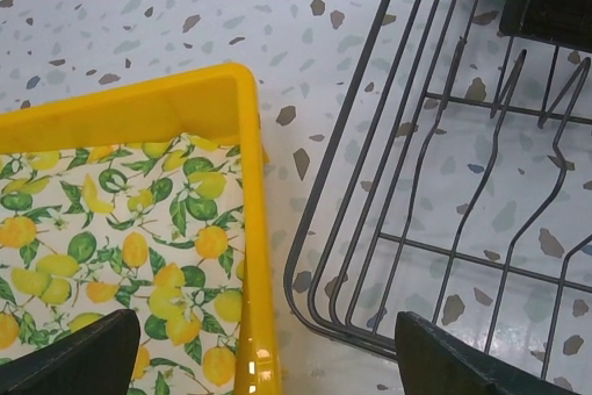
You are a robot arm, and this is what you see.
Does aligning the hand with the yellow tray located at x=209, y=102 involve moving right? no
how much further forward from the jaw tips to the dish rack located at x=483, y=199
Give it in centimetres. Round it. 14
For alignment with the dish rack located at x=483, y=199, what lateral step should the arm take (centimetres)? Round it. right 14
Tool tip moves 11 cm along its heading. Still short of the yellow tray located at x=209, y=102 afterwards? yes
